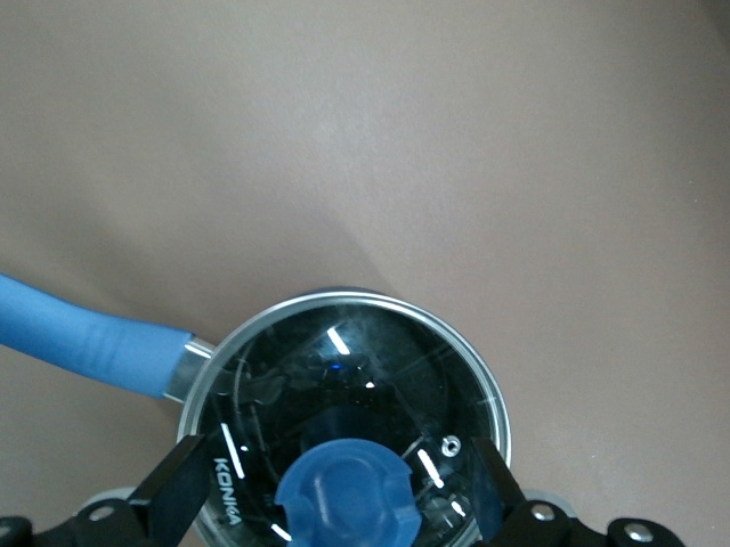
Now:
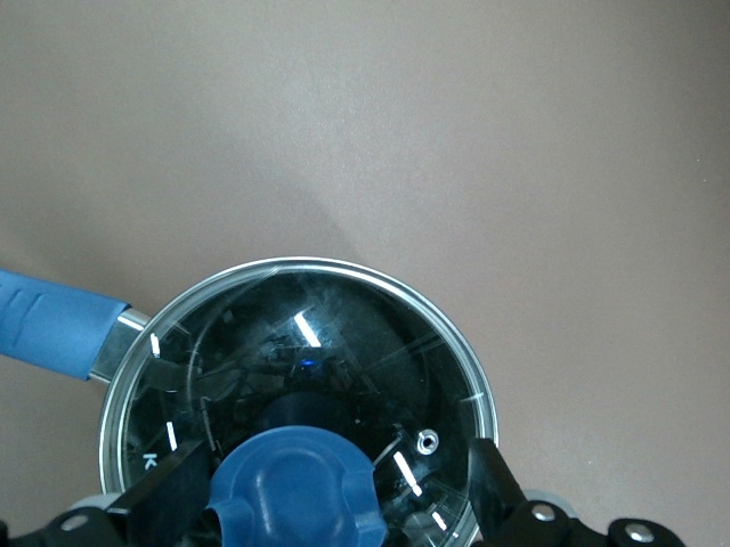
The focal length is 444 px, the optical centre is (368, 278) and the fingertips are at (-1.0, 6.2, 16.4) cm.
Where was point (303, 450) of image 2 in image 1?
[352, 457]
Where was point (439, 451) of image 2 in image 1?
[461, 454]
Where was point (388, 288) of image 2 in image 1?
[415, 316]
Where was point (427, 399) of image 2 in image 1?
[447, 407]
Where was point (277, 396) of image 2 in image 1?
[321, 407]
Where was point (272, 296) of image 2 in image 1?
[309, 317]
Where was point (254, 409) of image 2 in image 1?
[302, 417]
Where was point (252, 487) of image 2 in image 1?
[312, 487]
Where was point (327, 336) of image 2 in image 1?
[358, 348]
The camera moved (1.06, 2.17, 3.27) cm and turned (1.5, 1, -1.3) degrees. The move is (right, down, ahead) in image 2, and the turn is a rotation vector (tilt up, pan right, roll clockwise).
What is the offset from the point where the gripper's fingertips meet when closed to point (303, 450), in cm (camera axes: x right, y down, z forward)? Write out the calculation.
Same point in image 1: (352, 457)
Lens distortion: small
Corrected for the turn = (352, 457) rotated by (-1.5, -1, 1.3) degrees = (340, 470)
Disparity in x = 340 − 303 = 37 px
Pixels from centre = 340 − 368 = -28 px
Depth = (focal length × move right − pixels from centre × move ahead) ÷ disparity = (444 × 1.06 − (-28) × 3.27) ÷ 37 = (470.64 − (-91.56)) ÷ 37 = 562.2 ÷ 37 = 15.2 cm
Right of the camera = (x − centre x) × depth ÷ focal length = (303 − 368) × 15.2 ÷ 444 = -2.2 cm
Down from the camera = (y − centre y) × depth ÷ focal length = (450 − 278) × 15.2 ÷ 444 = 5.9 cm
Offset = (right, down, depth) − fingertips = (-2.2, 5.9, 15.2) − (-1.0, 6.2, 16.4) = (-1.2, -0.3, -1.2) cm
Between the fingers? yes
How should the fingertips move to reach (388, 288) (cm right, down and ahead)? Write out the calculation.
Same point in image 1: (415, 316)
Lens distortion: small
Corrected for the turn = (415, 316) rotated by (-1.5, -1, 1.3) degrees = (406, 329)
Disparity in y = 329 − 288 = 41 px
Pixels from centre = 329 − 278 = 51 px
Depth = (focal length × move down − pixels from centre × move ahead) ÷ disparity = (444 × 2.17 − 51 × 3.27) ÷ 41 = (963.48 − 166.77) ÷ 41 = 796.71 ÷ 41 = 19.4 cm
Right of the camera = (x − centre x) × depth ÷ focal length = (388 − 368) × 19.4 ÷ 444 = 0.9 cm
Down from the camera = (y − centre y) × depth ÷ focal length = (288 − 278) × 19.4 ÷ 444 = 0.4 cm
Offset = (right, down, depth) − fingertips = (0.9, 0.4, 19.4) − (-1.0, 6.2, 16.4) = (1.9, -5.8, 3.0) cm
Between the fingers? no
